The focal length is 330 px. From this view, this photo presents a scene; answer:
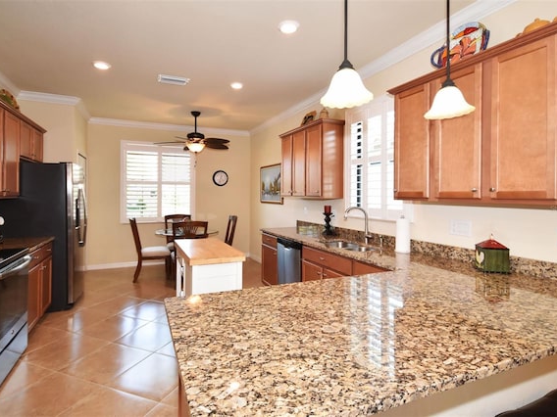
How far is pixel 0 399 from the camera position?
7.18 ft

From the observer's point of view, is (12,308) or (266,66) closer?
(12,308)

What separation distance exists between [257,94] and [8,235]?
134 inches

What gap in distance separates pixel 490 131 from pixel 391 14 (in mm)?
1251

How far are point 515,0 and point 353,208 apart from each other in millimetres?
2016

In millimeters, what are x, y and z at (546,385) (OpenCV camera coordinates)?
(1252, 827, 1578)

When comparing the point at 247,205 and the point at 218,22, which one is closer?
the point at 218,22

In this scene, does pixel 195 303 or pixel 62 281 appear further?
pixel 62 281

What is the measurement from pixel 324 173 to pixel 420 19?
5.94 ft

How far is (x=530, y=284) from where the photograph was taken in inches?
74.9

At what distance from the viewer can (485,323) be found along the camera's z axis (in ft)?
4.09

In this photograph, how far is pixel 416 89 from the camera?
2511mm

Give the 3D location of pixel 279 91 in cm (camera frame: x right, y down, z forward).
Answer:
(2, -155, 440)

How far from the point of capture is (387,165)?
3.32m

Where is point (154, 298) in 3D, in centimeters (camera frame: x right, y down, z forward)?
(-166, 120, 441)

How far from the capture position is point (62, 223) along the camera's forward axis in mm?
3759

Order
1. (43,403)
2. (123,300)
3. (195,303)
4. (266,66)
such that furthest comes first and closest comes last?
(123,300), (266,66), (43,403), (195,303)

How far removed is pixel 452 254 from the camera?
2.65 meters

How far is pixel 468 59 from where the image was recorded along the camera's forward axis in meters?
2.12

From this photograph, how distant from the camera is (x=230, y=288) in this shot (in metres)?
2.43

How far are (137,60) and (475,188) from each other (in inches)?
129

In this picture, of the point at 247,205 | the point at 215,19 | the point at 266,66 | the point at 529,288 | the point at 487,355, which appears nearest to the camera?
the point at 487,355

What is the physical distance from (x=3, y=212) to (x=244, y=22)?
334 cm
